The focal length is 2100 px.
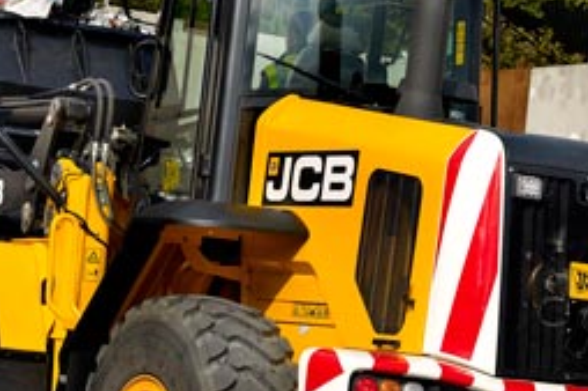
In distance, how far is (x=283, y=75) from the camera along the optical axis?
8.78 m

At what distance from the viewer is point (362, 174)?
26.9ft

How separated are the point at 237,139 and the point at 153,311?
81cm

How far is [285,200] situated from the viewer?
334 inches

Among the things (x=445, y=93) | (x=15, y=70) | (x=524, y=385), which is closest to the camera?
(x=524, y=385)

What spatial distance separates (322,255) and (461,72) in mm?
1471

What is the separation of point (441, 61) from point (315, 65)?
53 cm

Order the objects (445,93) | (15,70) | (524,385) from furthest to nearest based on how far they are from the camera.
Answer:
1. (15,70)
2. (445,93)
3. (524,385)

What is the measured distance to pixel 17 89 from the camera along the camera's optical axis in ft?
45.6

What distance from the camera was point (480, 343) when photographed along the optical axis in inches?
312

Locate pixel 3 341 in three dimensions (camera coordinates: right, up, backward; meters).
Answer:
(-1.36, -0.68, -9.83)

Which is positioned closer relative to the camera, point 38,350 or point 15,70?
point 38,350

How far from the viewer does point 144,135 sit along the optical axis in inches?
368

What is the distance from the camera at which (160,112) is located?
30.4 ft

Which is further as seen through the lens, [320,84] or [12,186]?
[12,186]

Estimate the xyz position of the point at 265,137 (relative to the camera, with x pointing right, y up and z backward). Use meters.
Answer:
(-0.12, 0.24, -8.60)

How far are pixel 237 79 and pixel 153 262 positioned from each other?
0.87m

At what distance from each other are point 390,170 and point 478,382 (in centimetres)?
93

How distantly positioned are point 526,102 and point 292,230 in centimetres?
1276

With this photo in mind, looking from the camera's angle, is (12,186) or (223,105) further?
(12,186)

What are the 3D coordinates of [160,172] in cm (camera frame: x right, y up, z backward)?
(-58, 10, -911)

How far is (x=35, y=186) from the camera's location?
33.2 feet

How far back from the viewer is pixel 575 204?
27.0ft
